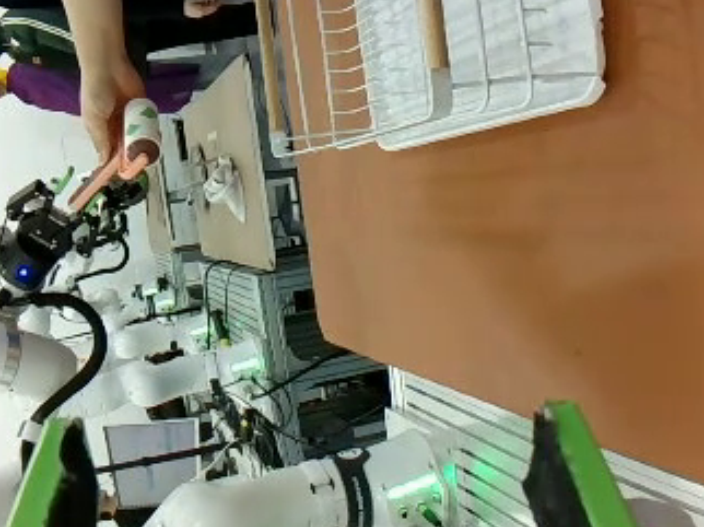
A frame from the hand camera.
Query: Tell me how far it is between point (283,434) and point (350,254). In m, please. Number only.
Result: 0.916
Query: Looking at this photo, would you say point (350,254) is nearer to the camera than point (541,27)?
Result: No.
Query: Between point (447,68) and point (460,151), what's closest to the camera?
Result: point (447,68)
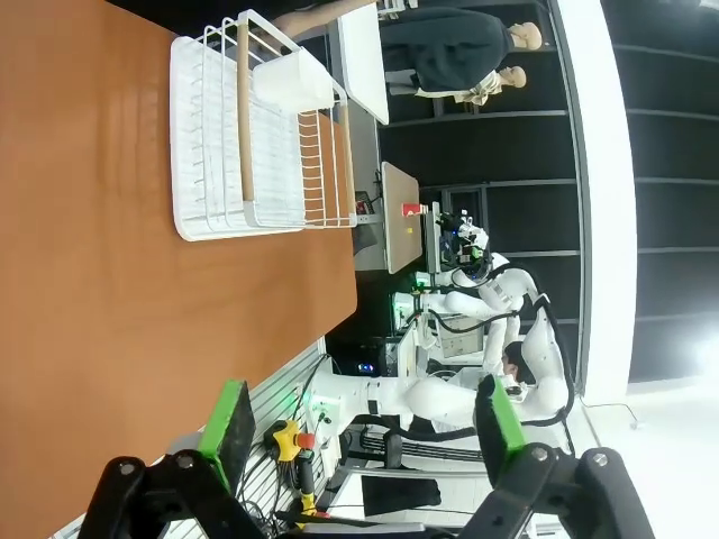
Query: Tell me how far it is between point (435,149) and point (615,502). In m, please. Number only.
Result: 5.052
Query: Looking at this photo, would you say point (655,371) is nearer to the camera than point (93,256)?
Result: No.
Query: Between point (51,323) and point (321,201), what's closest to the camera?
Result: point (51,323)
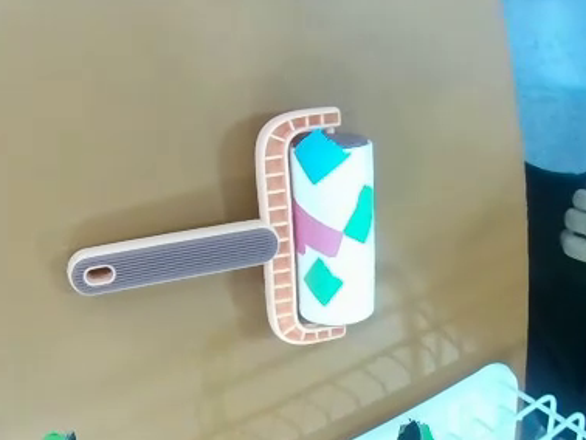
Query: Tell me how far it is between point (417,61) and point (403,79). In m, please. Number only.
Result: 0.017
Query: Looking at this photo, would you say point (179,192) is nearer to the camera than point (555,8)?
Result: Yes.
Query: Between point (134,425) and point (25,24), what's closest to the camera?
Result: point (25,24)
